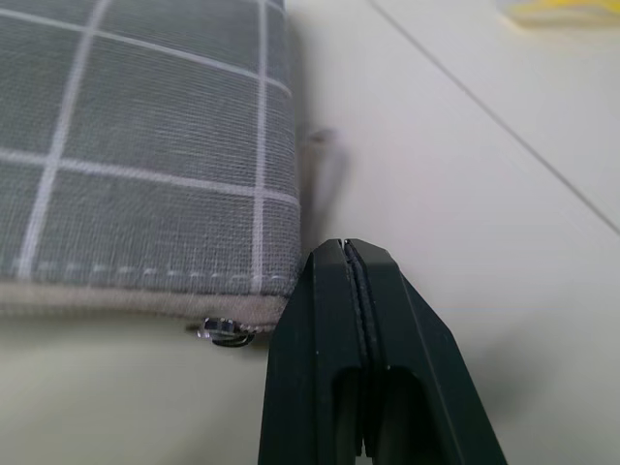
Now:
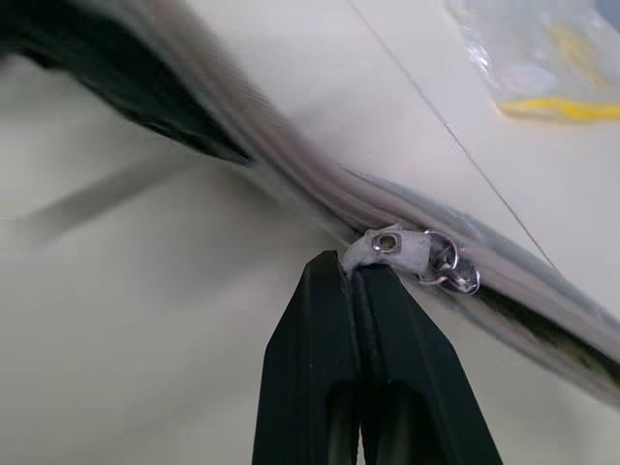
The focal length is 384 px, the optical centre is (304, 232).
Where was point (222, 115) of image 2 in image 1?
moved
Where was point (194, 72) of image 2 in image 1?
moved
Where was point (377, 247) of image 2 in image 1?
moved
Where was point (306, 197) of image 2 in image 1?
moved
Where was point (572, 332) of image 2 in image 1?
out of view
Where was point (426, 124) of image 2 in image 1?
[402, 68]
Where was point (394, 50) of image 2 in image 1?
out of view
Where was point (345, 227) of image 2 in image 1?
moved
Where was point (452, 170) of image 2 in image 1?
[454, 133]
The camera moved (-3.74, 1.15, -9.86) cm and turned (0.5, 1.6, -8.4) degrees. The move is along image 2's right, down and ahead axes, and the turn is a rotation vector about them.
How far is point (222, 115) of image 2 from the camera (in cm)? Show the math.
In image 1: it moved, so can't triangulate
Depth ≈ 7.5 cm
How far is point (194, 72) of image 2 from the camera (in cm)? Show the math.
In image 1: it moved, so can't triangulate
Depth ≈ 7.1 cm
